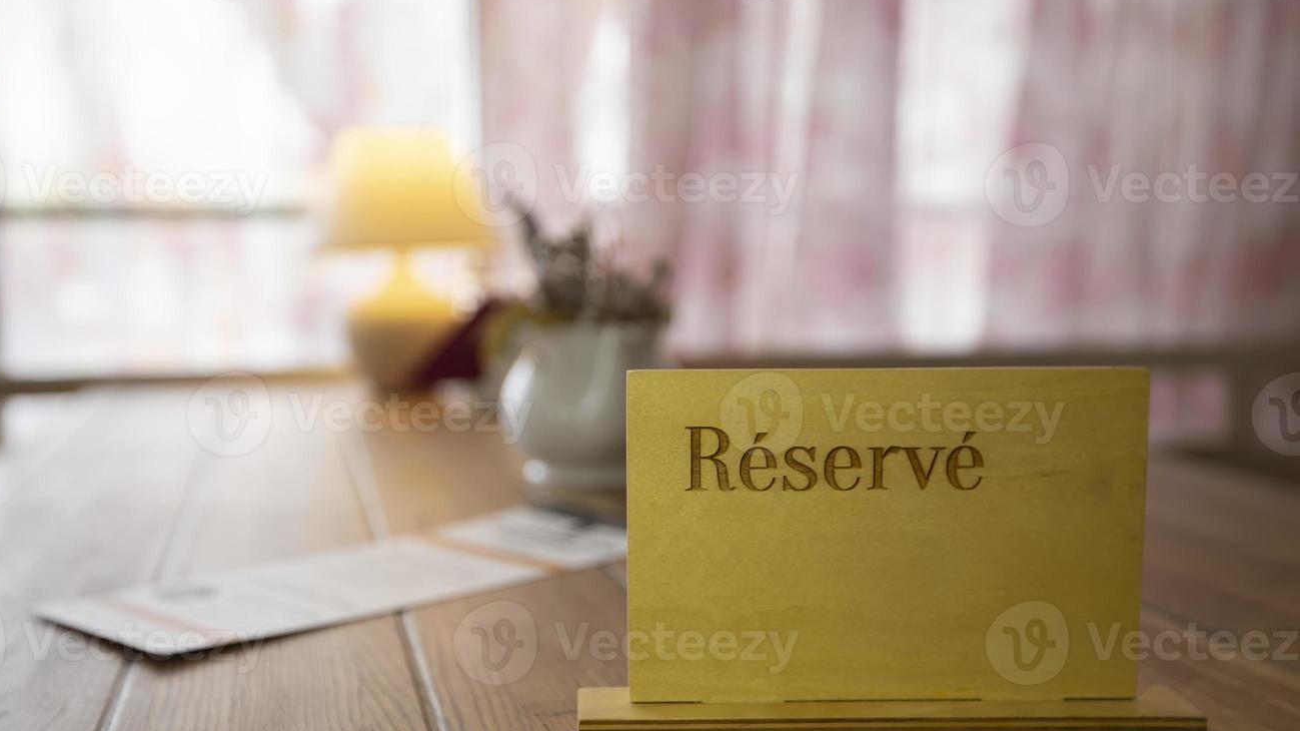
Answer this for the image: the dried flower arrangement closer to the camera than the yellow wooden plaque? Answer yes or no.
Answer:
no
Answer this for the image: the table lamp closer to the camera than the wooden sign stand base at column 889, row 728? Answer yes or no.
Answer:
no
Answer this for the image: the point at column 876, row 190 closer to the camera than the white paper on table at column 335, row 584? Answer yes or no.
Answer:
no
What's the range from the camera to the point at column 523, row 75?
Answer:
179 centimetres
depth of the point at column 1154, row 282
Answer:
193 centimetres
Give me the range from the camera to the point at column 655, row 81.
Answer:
178 centimetres
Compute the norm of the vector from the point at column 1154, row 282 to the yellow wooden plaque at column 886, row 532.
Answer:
160 centimetres
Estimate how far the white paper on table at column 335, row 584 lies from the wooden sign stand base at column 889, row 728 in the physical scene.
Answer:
29 centimetres
